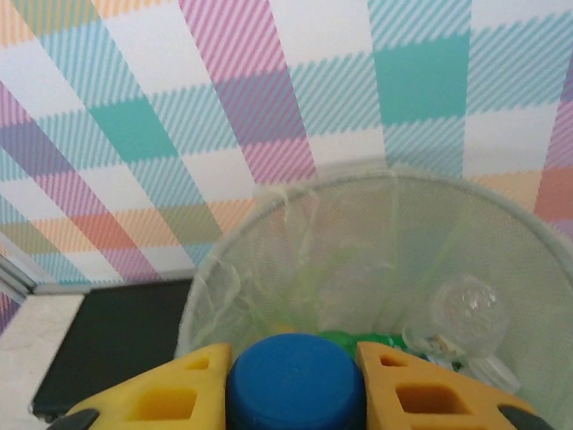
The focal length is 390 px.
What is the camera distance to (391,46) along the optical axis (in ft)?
1.217

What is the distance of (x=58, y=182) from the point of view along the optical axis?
0.588m

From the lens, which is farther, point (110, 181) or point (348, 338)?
point (110, 181)

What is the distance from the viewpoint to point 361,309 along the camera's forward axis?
0.362m

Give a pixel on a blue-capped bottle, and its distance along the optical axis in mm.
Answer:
(294, 388), 73 mm

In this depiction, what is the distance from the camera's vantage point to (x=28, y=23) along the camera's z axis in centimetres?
40.9

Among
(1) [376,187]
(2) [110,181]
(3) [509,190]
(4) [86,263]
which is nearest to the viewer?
(1) [376,187]

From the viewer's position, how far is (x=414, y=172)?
0.332 meters

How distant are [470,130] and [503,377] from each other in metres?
0.264

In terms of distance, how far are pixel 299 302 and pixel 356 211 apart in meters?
0.099

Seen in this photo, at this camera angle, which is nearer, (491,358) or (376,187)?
(491,358)

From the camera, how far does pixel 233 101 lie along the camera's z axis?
0.442 metres

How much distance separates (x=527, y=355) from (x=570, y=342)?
3.6 centimetres

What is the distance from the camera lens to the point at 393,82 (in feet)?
1.302

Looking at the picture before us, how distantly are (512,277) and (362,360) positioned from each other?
0.844ft

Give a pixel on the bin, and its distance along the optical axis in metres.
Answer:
(530, 230), 0.269 metres

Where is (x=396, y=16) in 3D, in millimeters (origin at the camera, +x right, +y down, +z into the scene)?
(100, -180, 351)

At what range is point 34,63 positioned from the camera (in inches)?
17.44

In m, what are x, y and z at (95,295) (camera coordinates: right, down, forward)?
(-0.318, 0.135, 0.641)
